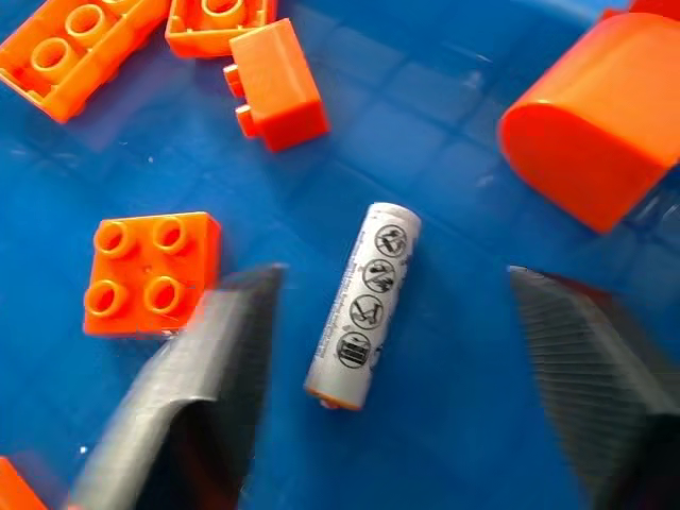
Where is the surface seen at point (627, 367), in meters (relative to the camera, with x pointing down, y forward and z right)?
(0.017, 0.063, 0.044)

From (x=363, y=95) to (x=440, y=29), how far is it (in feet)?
0.113

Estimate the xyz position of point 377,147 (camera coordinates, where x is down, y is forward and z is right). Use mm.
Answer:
(-33, 128, 13)

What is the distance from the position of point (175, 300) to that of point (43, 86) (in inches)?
4.00

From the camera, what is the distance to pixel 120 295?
0.358ft

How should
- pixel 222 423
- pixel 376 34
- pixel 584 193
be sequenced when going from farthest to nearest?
pixel 376 34
pixel 584 193
pixel 222 423

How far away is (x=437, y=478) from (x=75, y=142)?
155mm

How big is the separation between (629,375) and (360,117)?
100 millimetres

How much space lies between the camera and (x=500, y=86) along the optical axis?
12.7 cm

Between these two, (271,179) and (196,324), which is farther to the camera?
(271,179)

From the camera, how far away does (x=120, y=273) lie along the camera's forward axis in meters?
0.113

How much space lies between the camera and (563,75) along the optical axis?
0.090 metres

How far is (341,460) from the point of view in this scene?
0.102 m

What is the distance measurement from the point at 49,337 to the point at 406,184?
116 millimetres

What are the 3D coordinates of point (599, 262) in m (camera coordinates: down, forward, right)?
(0.002, 0.107, 0.068)

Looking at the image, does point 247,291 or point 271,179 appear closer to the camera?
point 247,291

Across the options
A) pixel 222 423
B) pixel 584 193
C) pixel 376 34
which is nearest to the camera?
pixel 222 423

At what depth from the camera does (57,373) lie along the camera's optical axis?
120mm

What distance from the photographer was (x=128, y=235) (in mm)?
114

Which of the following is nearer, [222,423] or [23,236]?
[222,423]

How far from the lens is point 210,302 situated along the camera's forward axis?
2.94 inches

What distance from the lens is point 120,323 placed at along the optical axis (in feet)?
0.360

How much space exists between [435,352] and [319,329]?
31 millimetres
